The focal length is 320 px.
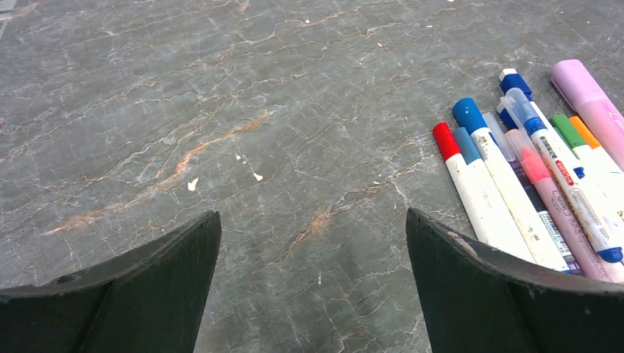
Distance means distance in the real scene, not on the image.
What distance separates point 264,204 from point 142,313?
142mm

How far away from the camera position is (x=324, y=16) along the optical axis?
327 mm

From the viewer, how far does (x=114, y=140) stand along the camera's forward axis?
251 millimetres

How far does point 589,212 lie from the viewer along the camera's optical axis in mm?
191

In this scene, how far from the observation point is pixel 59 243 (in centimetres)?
20.9

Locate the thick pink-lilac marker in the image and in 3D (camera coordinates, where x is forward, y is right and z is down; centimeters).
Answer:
[589, 91], at (24.8, 21.5, -6.8)

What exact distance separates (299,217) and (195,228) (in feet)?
0.343

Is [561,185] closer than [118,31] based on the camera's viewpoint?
Yes

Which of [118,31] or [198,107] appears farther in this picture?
[118,31]

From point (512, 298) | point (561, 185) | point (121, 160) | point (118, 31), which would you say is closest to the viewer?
point (512, 298)

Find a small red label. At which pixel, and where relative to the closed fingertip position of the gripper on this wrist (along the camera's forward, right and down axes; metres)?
[563, 170], offset (0.056, 0.162, -0.023)

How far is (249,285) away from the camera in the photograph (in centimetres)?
19.4

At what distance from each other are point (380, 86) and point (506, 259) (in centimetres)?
21.4

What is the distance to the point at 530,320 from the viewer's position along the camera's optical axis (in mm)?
62

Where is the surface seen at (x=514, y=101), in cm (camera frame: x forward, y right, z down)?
(24.1, 15.1, -5.8)

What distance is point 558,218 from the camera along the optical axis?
20.0cm

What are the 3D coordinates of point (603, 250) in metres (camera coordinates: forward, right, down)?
(0.182, 0.165, 0.042)

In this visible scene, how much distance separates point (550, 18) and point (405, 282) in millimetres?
319

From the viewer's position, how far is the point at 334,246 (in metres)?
0.206
